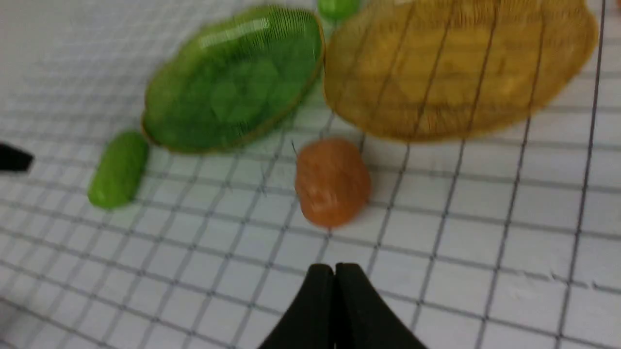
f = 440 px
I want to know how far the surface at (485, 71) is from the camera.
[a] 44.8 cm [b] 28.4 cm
a
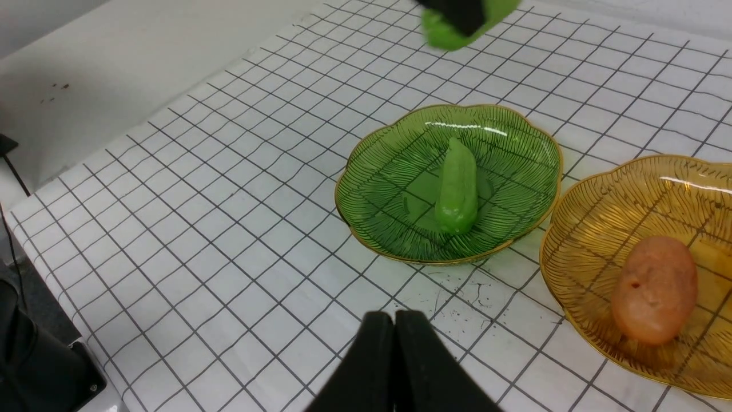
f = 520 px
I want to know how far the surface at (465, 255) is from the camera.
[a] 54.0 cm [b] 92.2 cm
a
